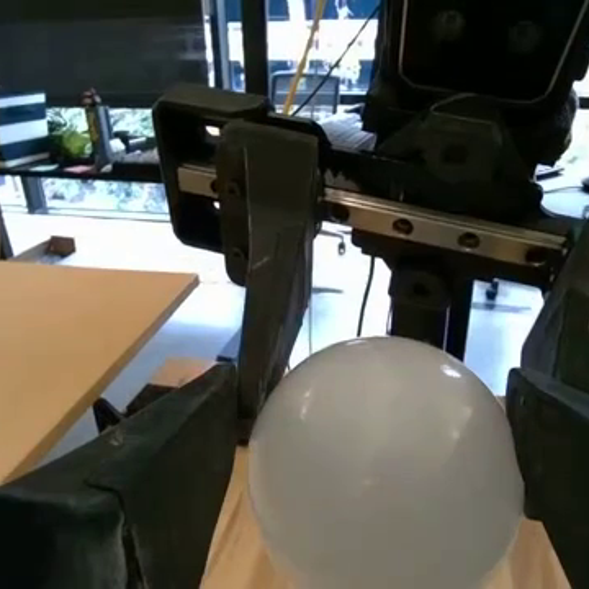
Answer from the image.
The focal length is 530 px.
wrist view, how much up or down to line the jaws with the lightbulb at pixel (386,483) (centimeters)? Reply in plain English.
Go 1.2 cm down.
Find the left/right offset of the lightbulb at pixel (386,483) relative to the tips of the gripper. (Unit: centimeters) Reply in plain English.
It's 0.4 cm right.
